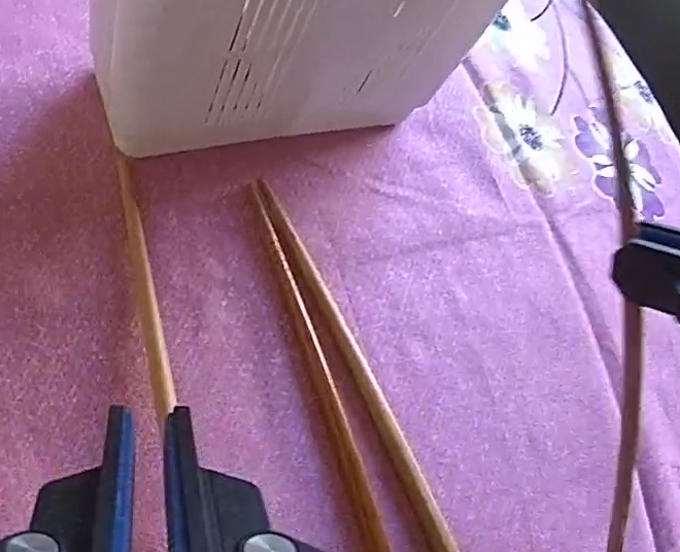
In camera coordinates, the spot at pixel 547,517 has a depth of 0.237 metres.
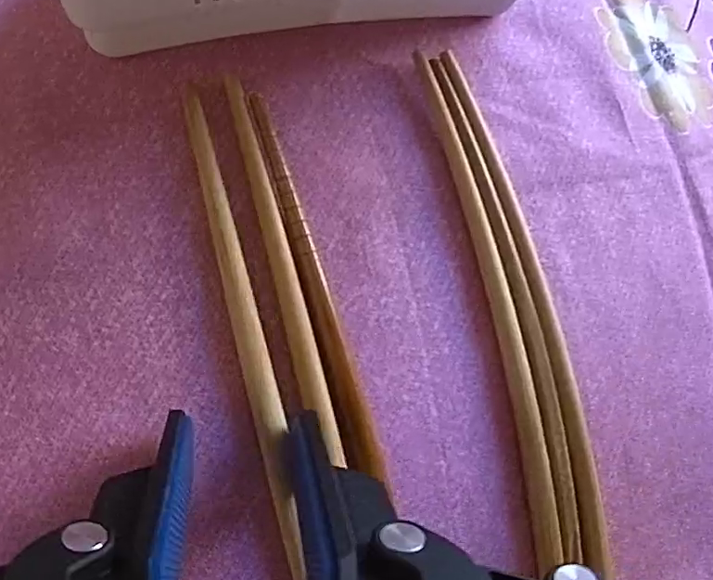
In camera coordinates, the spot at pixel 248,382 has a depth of 0.131 metres.
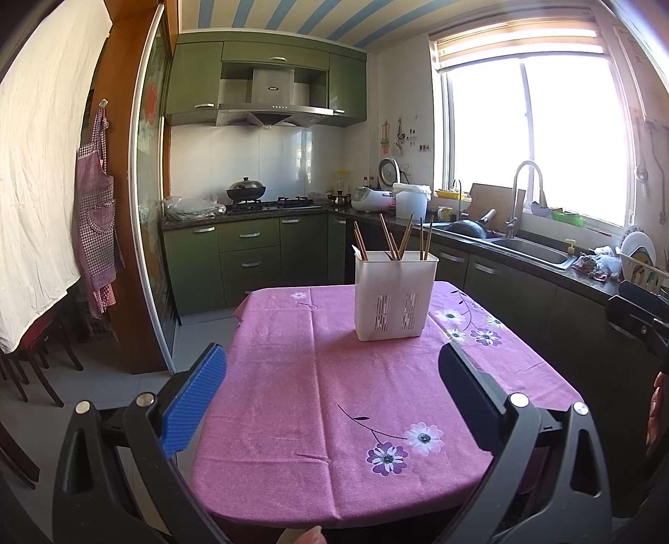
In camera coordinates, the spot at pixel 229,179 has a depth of 2.090 metres.
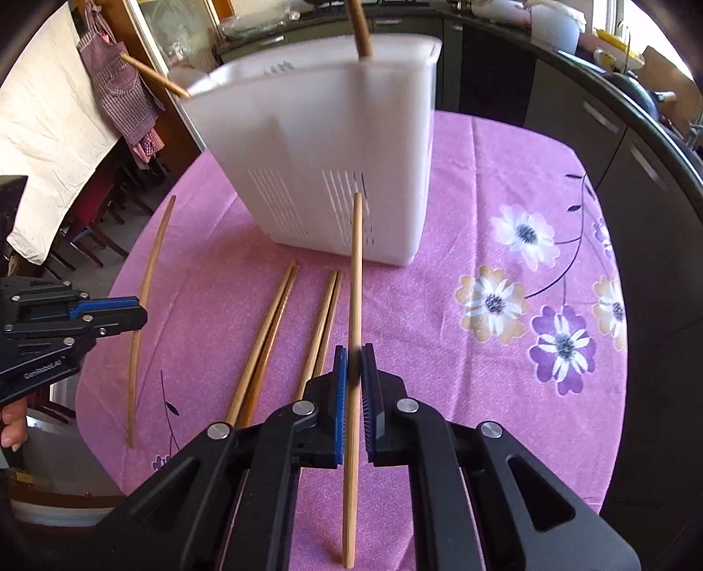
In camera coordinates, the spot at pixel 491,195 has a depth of 0.233 metres.
